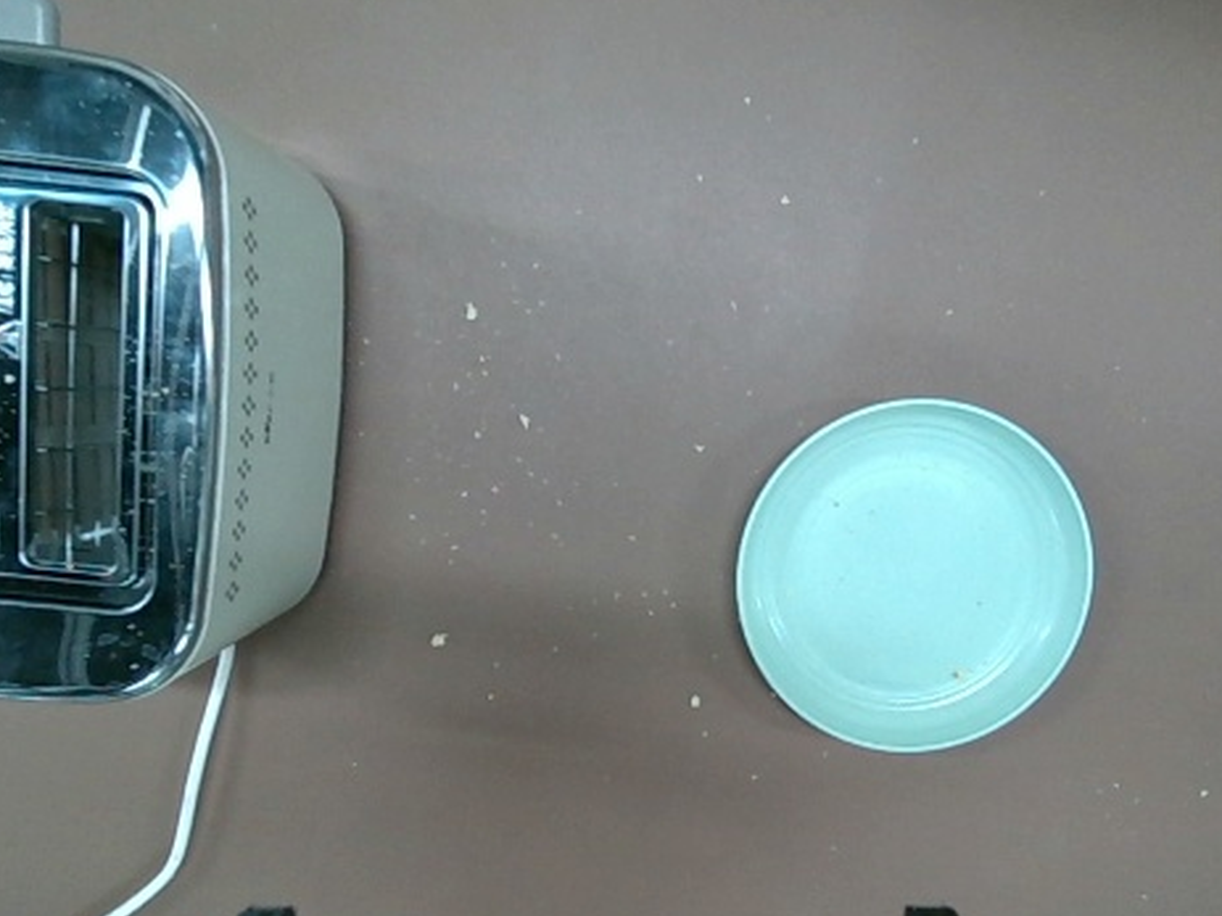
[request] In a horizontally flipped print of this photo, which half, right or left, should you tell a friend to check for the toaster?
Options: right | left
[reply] right
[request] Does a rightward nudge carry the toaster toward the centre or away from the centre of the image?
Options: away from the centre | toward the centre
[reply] toward the centre
